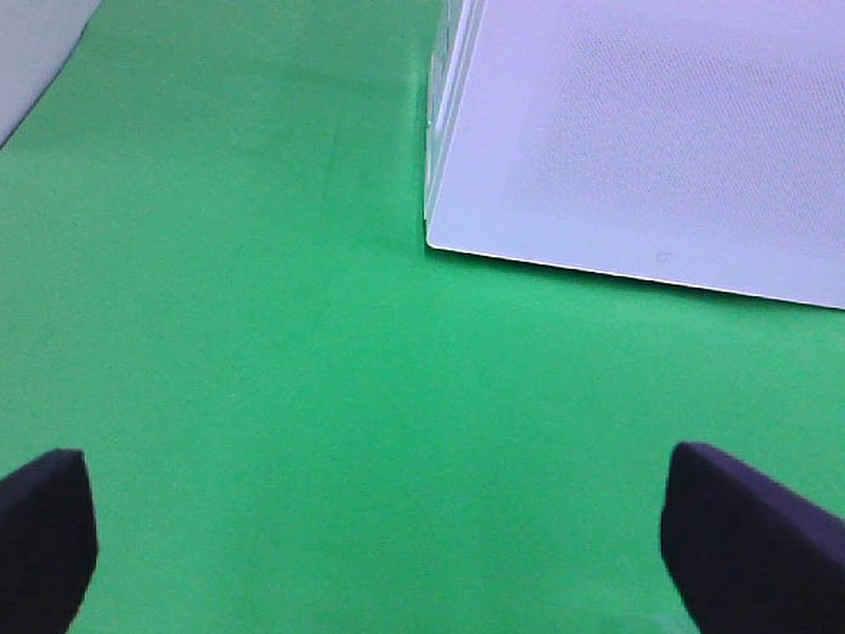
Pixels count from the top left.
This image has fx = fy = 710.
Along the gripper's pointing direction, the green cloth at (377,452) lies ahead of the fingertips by 0.261 m.
